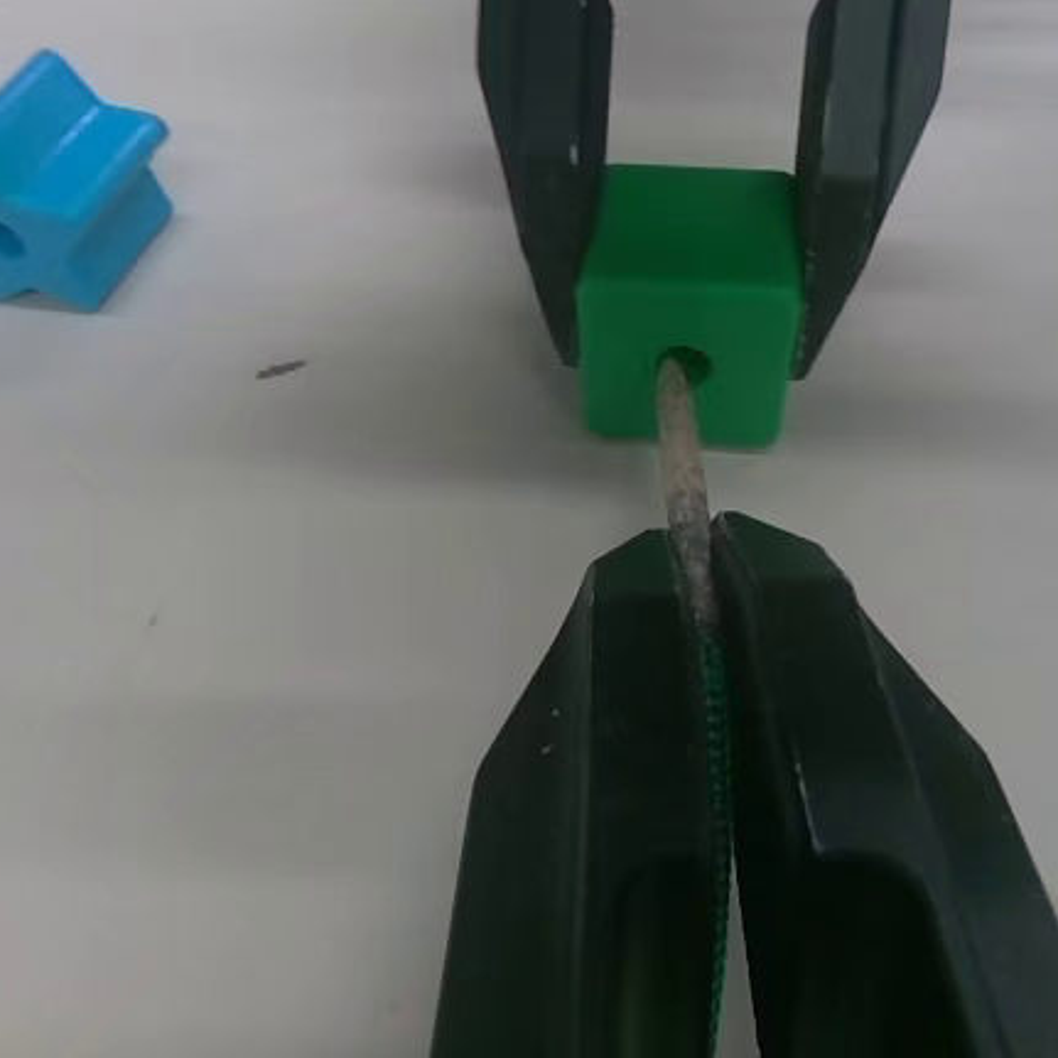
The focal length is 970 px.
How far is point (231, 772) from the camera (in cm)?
10.5
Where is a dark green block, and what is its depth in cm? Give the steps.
Position in the image: (691, 335)
Opposite edges: (574, 300), (800, 312)
Apparent size = sqrt((800 - 574)^2 + (312 - 300)^2) = 226 px
Real size: about 2.7 cm
Depth = focal length * real size / apparent size = 970 * 2.7 / 226 = 11.6 cm
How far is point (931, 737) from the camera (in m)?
0.068
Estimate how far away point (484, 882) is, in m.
0.062
